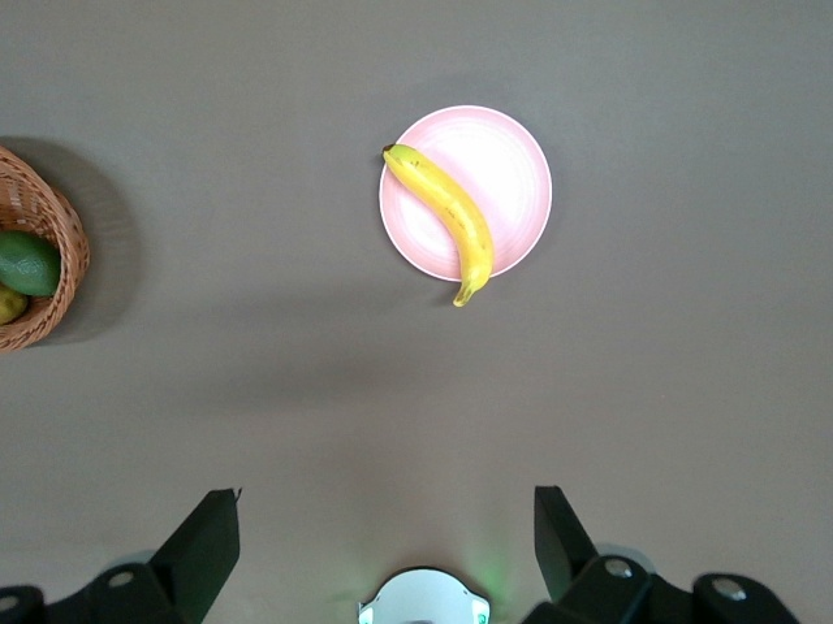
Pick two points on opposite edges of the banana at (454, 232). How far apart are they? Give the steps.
True size ≈ 17.0 cm
Edges: (414, 148), (482, 288)
Apparent size = sqrt((482 - 414)^2 + (288 - 148)^2) = 156 px
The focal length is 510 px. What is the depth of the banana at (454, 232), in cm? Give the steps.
Distance from the camera = focal length * true size / apparent size = 510 * 17.0 / 156 = 55.6 cm
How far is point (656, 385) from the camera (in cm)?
65.2
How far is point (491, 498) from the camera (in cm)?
69.0
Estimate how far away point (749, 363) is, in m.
0.644
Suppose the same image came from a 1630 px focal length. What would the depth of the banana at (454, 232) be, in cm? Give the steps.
Distance from the camera = focal length * true size / apparent size = 1630 * 17.0 / 156 = 177.6 cm
